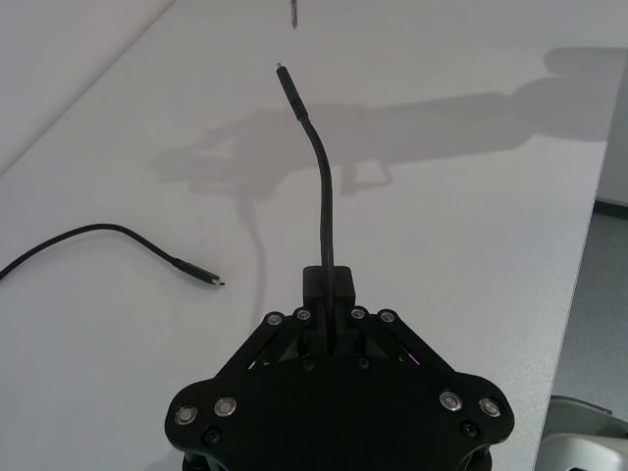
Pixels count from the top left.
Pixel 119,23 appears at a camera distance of 483 mm.
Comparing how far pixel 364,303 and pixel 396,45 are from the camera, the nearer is pixel 364,303.
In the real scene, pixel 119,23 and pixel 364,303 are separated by 480 mm, point to point.
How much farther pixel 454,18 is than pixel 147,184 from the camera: 134 mm.
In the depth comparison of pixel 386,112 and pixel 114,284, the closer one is pixel 114,284.
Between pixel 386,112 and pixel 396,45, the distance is 123 mm.
